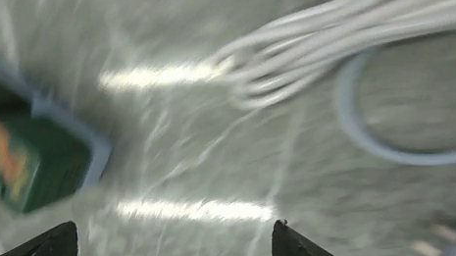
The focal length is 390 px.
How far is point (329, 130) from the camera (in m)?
0.257
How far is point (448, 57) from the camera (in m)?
0.221
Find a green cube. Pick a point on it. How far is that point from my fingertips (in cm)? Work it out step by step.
Where the fingertips would meet: at (172, 232), depth ≈ 14.9 cm
Green cube: at (31, 162), depth ≈ 25.3 cm
Ahead = object depth - fingertip depth = 25.3 - 14.9 = 10.4 cm
Right of the fingertips ≈ -9.6 cm
Down from the fingertips ≈ -3.3 cm
Straight-line distance = √(ahead² + right² + down²) = √(10.4² + (-9.6)² + (-3.3)²) = 14.5 cm
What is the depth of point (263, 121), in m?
0.273
